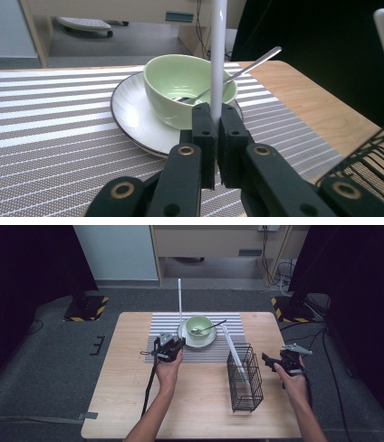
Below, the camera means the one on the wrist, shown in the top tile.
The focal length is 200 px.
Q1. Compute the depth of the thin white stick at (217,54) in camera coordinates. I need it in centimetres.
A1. Approx. 8.6 centimetres

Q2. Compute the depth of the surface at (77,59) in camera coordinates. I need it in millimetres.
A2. Approx. 1364 millimetres

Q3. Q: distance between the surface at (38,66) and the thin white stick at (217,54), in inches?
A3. Approx. 59.5 inches

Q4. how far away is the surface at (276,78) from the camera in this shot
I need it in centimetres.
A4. Approx. 46.8 centimetres

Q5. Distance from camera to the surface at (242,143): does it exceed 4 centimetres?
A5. Yes

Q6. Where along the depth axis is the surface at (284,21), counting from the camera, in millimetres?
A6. Approx. 1175 millimetres

